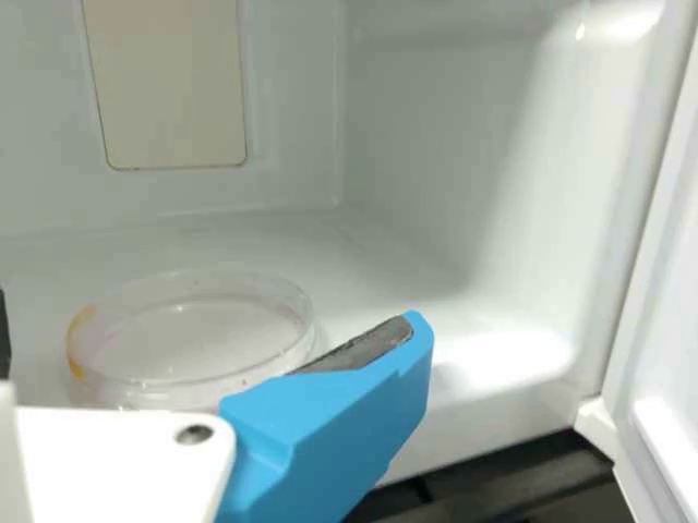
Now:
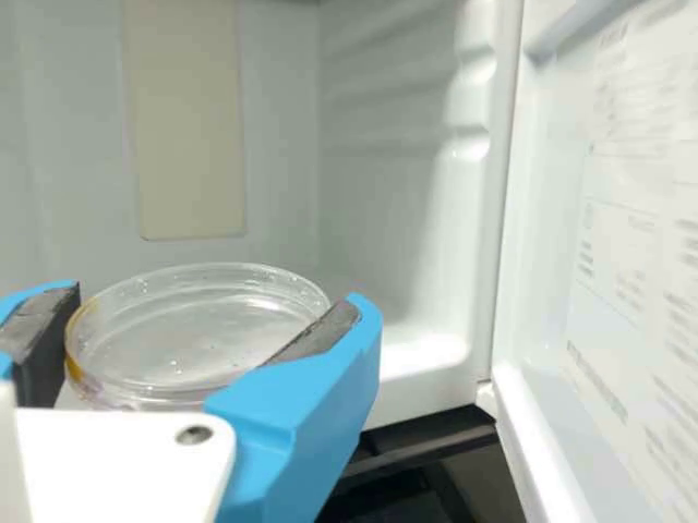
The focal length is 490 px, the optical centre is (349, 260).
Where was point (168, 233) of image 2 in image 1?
[143, 161]
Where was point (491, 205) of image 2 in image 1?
[647, 121]
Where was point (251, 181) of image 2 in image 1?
[252, 92]
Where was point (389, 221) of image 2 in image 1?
[447, 150]
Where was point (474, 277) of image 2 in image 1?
[601, 242]
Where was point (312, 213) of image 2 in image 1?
[333, 138]
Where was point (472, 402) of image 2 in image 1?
[569, 426]
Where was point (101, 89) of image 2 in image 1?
out of view
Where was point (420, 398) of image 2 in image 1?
[498, 425]
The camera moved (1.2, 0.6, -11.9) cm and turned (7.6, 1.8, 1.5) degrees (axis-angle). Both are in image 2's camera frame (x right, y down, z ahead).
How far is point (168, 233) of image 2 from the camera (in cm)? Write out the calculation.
Same point in image 1: (143, 161)
Lens distortion: small
Without the rotation = (143, 161) rotated by (-7.6, -1.8, -1.5) degrees = (127, 232)
Disparity in x = 127 − 168 = -41 px
Pixels from centre = 127 − 349 = -222 px
Depth = (focal length × move right − pixels from centre × move ahead) / disparity = (490 × 1.2 − (-222) × (-11.9)) / (-41) = (588 − 2641.8) / (-41) = -2053.8 / (-41) = 50.1 cm
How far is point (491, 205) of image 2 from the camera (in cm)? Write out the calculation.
Same point in image 1: (647, 121)
Lens distortion: small
Without the rotation = (647, 121) rotated by (-7.6, -1.8, -1.5) degrees = (615, 184)
Disparity in x = 615 − 491 = 124 px
Pixels from centre = 615 − 349 = 266 px
Depth = (focal length × move right − pixels from centre × move ahead) / disparity = (490 × 1.2 − 266 × (-11.9)) / 124 = (588 − (-3165.4)) / 124 = 3753.4 / 124 = 30.3 cm
